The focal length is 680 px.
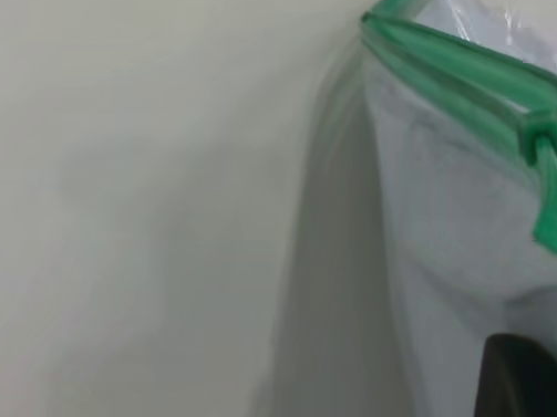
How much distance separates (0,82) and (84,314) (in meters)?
0.110

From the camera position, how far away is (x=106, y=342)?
233 mm

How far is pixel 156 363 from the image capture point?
23.3 centimetres

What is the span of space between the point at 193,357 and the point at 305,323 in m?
0.043

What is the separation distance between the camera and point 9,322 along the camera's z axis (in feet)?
0.754

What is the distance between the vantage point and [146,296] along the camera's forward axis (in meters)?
0.245

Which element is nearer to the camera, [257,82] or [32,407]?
[32,407]

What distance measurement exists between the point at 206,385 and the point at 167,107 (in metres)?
0.124

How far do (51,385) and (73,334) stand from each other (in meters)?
0.018

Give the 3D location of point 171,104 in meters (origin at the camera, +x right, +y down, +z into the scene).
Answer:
(-0.046, -0.045, 0.295)

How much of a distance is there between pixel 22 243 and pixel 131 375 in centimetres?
6.3

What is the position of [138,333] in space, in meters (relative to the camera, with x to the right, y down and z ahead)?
(-0.049, 0.044, 0.237)

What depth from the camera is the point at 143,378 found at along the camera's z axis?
22.9cm

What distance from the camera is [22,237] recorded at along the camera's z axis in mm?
247

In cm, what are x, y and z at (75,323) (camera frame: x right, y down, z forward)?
(-7.0, 4.0, 23.4)

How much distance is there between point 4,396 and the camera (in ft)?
0.711

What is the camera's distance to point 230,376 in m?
0.235

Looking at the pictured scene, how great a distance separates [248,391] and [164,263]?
5.7 cm

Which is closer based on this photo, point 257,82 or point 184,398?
point 184,398

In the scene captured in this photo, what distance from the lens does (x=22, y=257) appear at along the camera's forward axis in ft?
0.799
